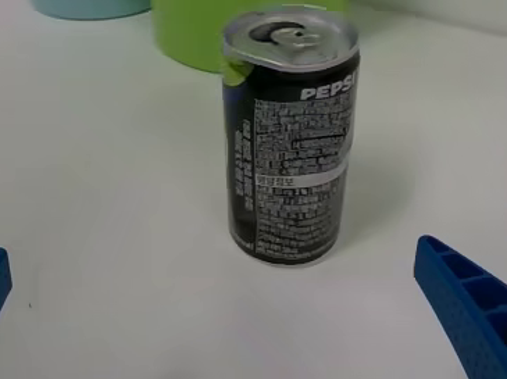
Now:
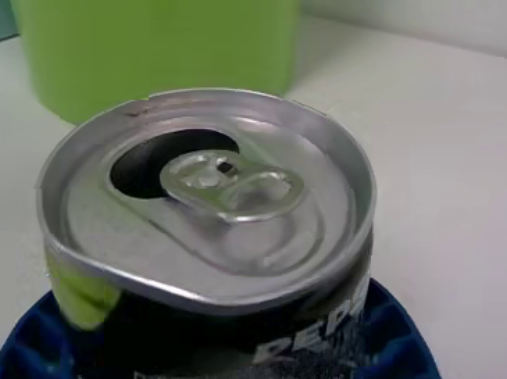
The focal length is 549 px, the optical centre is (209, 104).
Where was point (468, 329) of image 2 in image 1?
[428, 183]
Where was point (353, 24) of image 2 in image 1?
[395, 11]
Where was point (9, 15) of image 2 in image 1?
out of view
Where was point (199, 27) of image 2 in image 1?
out of view
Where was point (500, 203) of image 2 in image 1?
[473, 123]
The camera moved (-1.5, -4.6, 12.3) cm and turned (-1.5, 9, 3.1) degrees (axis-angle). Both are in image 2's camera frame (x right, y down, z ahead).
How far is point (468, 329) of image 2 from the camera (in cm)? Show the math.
In image 1: (428, 183)
Lens distortion: small
With the camera's turn undone = (428, 183) rotated by (1.5, -9, -3.1) degrees = (336, 156)
Parallax in y = 156 - 329 = -173 px
Pixels from centre = 156 - 104 = 52 px
Depth = (focal length * move down - pixels from centre * move ahead) / parallax = (549 * (-4.6) - 52 * 12.3) / (-173) = (-2525.4 - 639.6) / (-173) = -3165 / (-173) = 18.3 cm
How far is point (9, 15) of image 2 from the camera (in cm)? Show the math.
In image 1: out of view, so can't triangulate
Depth: about 33.6 cm
